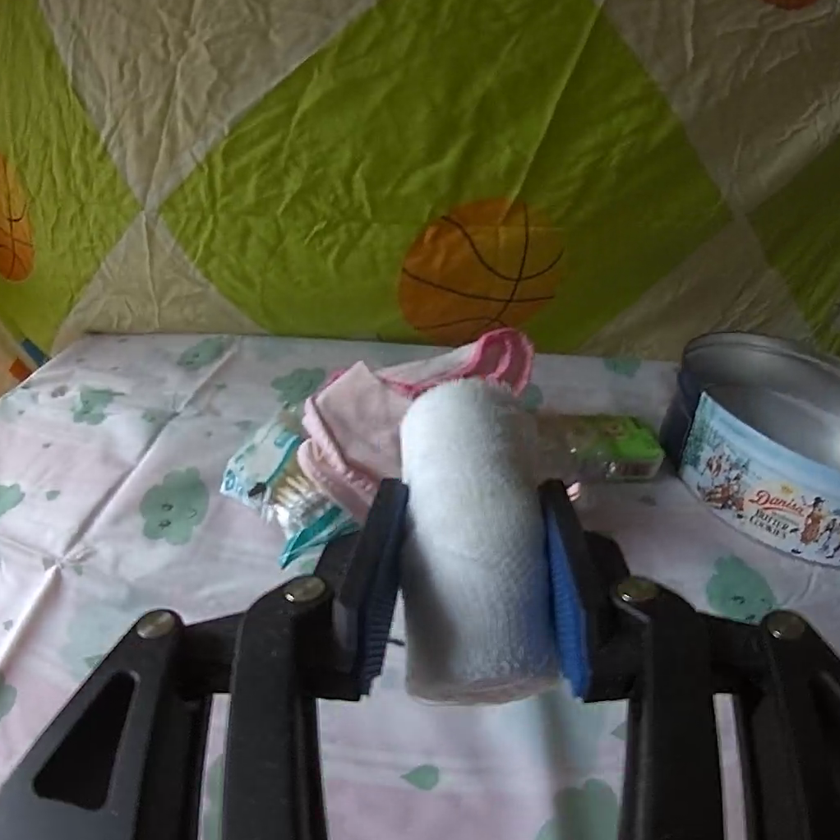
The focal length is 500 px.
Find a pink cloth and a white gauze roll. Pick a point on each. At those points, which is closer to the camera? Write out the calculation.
Pink cloth: pixel (355, 413), depth ≈ 24.6 cm
White gauze roll: pixel (478, 620), depth ≈ 8.3 cm
Compare the depths: 8.3 < 24.6
Closer: white gauze roll
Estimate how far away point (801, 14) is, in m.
0.326
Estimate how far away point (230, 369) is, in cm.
42.0
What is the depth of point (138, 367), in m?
0.403
